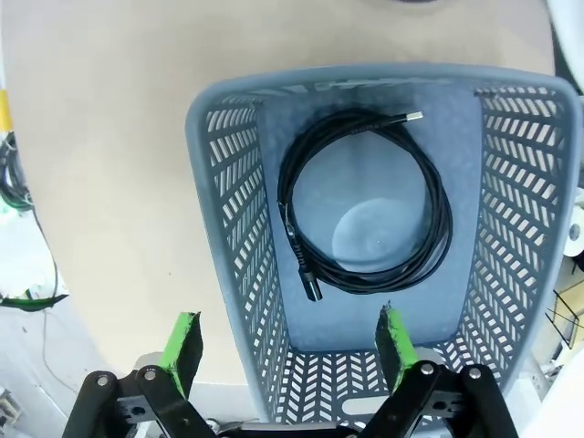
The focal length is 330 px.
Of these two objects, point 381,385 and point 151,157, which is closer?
point 151,157

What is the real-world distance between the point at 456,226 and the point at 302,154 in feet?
0.542

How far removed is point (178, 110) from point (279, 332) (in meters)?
0.232

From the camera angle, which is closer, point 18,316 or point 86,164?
point 86,164

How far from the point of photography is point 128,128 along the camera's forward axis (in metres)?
0.281

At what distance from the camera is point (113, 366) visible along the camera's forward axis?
0.437m

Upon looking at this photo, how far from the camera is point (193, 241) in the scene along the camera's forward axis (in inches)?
12.86

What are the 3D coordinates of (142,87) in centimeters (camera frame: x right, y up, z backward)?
(-13.6, 12.7, -26.4)

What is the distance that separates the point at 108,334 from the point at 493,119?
20.71 inches

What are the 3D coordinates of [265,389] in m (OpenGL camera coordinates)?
(-0.021, -0.136, -0.250)

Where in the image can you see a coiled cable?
[364,214]

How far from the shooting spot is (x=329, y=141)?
0.843ft

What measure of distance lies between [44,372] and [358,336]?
296.6cm

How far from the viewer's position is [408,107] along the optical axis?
0.252 metres

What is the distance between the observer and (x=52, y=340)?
1.804 meters

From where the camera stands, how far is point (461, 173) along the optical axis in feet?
0.892

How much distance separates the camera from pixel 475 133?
0.835 ft

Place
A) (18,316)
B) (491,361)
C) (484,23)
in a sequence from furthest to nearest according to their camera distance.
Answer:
(18,316) → (491,361) → (484,23)
